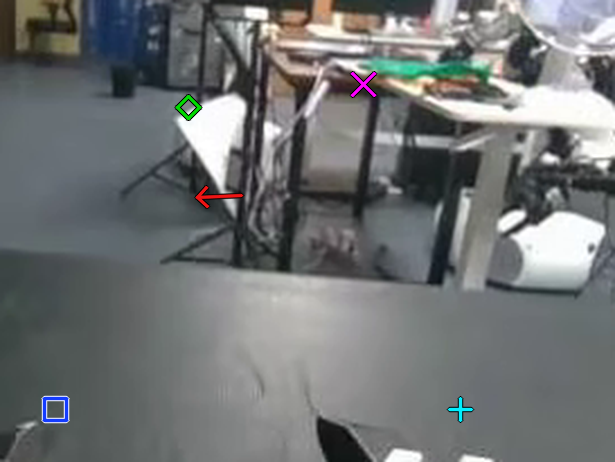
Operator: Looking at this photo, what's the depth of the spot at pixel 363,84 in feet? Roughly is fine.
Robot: 6
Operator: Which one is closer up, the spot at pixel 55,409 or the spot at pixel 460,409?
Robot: spot at pixel 55,409
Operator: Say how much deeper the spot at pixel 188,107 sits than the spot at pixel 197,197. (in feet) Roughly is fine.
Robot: 6
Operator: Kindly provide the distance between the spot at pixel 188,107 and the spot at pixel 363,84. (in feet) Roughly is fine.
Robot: 12
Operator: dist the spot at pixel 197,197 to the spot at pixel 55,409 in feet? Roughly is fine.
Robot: 10
